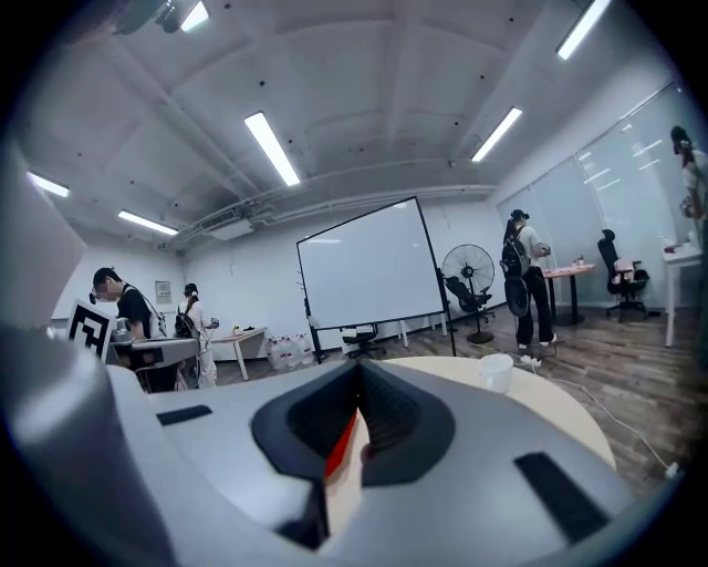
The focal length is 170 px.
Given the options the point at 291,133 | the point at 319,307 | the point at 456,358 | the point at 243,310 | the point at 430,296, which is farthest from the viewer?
the point at 243,310

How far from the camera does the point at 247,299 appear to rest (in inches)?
127.13

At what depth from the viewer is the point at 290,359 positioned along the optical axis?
275.4cm

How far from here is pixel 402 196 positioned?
9.690 feet

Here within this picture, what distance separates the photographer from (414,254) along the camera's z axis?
1186 mm

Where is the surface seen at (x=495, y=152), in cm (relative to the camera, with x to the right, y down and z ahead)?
(295.5, -277.8, 248.6)

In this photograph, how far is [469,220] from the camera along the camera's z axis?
335.6 centimetres

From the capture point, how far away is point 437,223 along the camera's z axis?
11.022ft

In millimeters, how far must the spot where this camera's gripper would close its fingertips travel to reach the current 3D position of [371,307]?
1238

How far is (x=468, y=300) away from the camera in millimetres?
2788

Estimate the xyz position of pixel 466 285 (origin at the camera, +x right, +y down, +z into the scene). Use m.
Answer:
(1.925, 0.106, 2.717)

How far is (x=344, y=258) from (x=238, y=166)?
2766 millimetres

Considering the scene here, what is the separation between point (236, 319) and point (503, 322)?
5381mm

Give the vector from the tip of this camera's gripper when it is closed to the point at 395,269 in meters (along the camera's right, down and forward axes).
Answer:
(0.277, -0.126, 1.136)

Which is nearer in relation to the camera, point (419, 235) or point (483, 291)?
point (419, 235)

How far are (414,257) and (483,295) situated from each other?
2515mm

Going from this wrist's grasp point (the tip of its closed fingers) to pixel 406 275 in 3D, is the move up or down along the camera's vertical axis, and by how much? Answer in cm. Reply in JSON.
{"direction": "up", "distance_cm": 8.4}

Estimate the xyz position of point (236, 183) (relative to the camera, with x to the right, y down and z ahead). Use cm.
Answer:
(-228.9, -177.9, 241.3)

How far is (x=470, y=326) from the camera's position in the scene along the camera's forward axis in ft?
9.038

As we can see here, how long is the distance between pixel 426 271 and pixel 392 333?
92.55 inches

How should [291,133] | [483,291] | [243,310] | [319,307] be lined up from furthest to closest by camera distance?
[243,310] → [483,291] → [291,133] → [319,307]

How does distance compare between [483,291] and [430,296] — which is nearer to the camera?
[430,296]

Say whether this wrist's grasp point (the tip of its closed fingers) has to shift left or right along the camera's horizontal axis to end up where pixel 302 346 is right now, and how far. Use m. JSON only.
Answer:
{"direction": "left", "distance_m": 1.060}

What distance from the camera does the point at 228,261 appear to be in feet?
10.860

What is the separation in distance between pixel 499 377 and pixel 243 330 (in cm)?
404.8

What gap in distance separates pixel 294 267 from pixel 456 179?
4.145m

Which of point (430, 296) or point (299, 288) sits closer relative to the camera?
point (430, 296)
